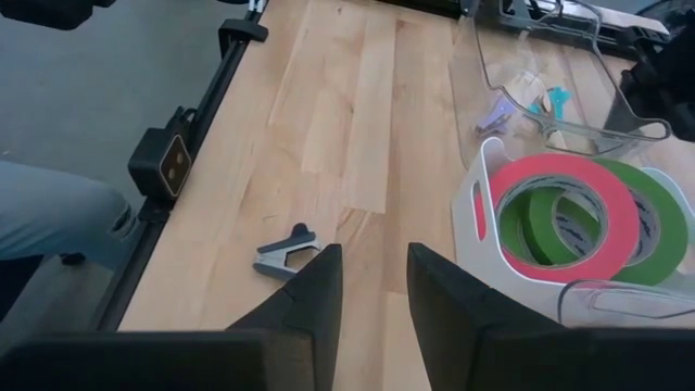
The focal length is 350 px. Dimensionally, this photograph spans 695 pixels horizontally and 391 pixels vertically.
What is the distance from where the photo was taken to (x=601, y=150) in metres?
0.335

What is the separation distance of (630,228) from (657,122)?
15.7 cm

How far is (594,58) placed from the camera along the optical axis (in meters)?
0.604

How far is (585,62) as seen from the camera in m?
0.590

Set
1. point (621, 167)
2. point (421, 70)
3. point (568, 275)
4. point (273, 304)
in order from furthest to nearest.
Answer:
point (421, 70), point (621, 167), point (568, 275), point (273, 304)

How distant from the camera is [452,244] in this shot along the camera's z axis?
0.346 meters

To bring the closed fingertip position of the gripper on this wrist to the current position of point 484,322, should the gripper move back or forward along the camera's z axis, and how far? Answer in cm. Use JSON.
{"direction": "back", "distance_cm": 4.8}

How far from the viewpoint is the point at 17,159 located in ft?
4.105

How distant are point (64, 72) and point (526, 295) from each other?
194.2 centimetres

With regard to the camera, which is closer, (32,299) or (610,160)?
(610,160)

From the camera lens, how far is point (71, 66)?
1.538m

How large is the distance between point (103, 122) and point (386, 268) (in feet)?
4.984

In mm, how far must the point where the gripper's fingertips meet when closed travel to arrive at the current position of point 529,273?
219

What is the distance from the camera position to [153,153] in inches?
11.14

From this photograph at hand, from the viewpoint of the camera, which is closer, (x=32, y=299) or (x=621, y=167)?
(x=621, y=167)

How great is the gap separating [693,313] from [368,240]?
238 mm

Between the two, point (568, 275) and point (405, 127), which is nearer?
point (568, 275)

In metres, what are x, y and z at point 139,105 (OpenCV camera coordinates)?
(-0.865, -0.391, 1.475)

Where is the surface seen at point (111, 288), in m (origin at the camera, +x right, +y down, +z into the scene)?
(-0.182, 0.070, 0.272)

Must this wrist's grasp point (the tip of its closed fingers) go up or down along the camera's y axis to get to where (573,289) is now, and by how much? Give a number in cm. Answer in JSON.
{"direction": "down", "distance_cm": 4.0}

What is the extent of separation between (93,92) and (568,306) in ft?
5.935

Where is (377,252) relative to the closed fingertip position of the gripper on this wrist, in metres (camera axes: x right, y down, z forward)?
(0.020, 0.032, 0.219)

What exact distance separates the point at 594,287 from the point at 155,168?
1.065ft

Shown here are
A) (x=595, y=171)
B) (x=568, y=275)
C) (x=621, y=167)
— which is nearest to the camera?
(x=568, y=275)

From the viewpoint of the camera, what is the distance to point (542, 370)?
0.148 feet

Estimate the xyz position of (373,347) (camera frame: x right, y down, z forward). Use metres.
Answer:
(0.023, 0.119, 0.281)

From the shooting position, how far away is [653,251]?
285mm
